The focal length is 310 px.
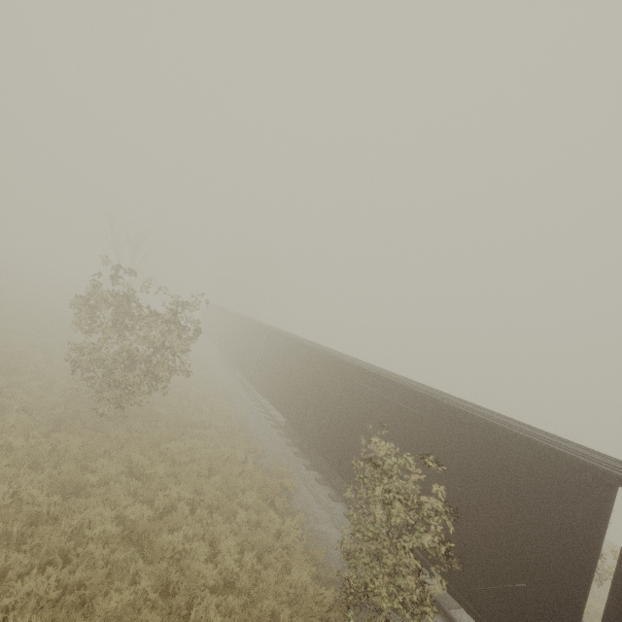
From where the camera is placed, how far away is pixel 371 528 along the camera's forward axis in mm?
6102

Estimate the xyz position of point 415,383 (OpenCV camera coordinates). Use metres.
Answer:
(3.54, 2.45, 10.53)

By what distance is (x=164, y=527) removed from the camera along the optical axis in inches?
279

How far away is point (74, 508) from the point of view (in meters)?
6.65

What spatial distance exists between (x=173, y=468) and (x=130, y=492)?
69.4 inches

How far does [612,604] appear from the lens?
480 cm

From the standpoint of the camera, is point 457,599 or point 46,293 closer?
point 457,599

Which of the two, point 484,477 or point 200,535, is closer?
point 484,477

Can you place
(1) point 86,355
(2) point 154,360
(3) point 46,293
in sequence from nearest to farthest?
(1) point 86,355 < (2) point 154,360 < (3) point 46,293

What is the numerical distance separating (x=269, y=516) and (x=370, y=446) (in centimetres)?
420

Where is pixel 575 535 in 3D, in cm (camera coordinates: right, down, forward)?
(460, 391, 540)

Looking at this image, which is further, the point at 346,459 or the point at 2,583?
the point at 346,459

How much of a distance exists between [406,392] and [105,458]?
947 cm

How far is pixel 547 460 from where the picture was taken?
6105 millimetres

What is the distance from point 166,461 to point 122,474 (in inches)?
78.2

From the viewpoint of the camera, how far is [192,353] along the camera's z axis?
99.8 feet

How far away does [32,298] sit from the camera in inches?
1021

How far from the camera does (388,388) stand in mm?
10227

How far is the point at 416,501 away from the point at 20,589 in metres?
6.49

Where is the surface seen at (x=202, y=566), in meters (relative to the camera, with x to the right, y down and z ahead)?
(-2.25, 5.30, 6.46)

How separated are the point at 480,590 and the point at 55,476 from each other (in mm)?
9566

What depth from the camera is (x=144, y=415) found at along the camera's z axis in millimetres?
12398

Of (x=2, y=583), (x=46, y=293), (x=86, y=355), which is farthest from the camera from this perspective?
(x=46, y=293)
